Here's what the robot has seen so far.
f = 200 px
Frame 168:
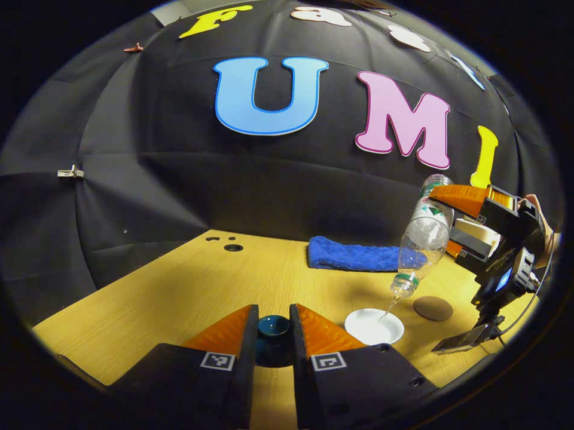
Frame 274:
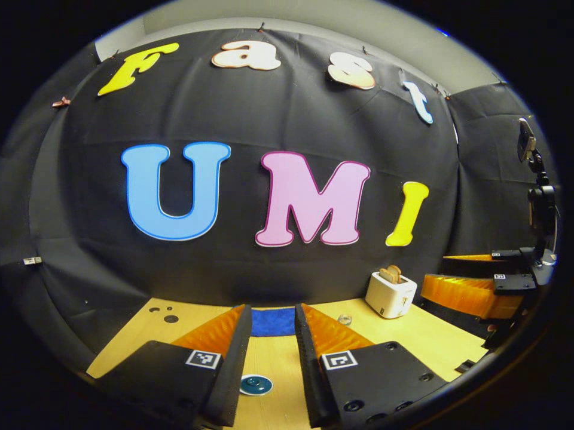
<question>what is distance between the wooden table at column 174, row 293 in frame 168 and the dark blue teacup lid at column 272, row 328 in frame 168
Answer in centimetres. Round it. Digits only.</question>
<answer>26</answer>
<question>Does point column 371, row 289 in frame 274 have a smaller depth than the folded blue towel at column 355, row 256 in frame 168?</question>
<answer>No</answer>
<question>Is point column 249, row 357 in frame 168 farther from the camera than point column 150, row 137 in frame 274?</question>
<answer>No</answer>
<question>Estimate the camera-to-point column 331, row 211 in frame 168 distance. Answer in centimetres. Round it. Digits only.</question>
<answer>57</answer>
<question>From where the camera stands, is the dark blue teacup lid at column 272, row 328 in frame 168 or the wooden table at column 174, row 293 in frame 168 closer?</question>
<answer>dark blue teacup lid</answer>
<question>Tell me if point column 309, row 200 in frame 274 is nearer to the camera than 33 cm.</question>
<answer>No</answer>
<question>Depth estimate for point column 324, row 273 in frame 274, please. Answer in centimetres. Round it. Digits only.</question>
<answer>66</answer>
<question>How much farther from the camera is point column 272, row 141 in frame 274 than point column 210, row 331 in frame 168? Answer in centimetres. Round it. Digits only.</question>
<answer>43</answer>
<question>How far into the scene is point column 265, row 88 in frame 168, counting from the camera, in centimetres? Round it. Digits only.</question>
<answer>42</answer>
